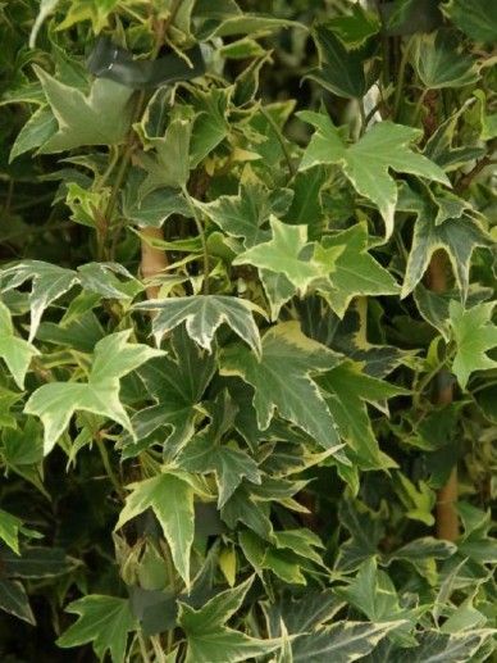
Prompt: Give me the depth of the brown stake at pixel (443, 399). Answer in mm. Leave out the unit.
Response: 771

Prompt: Give me the depth of pixel (445, 159). Answer in mm. Leave out the unit.
Response: 703

Prompt: Give me the depth of the leaf stem at pixel (201, 239). Answer in mm. Leave out the unit.
Response: 660

Prompt: Give me the depth of the young leaf at pixel (370, 159). Answer in mm. Leave out the unit.
Response: 650

Prompt: Give me the depth of pixel (117, 141). Answer in mm. Leave out the unit.
Response: 659

Prompt: Give me the depth of pixel (333, 327). Answer in mm. Leave out the unit.
Response: 718

Prompt: What is the depth value of pixel (219, 426)? Answer in mm. Leave out the unit.
Response: 672

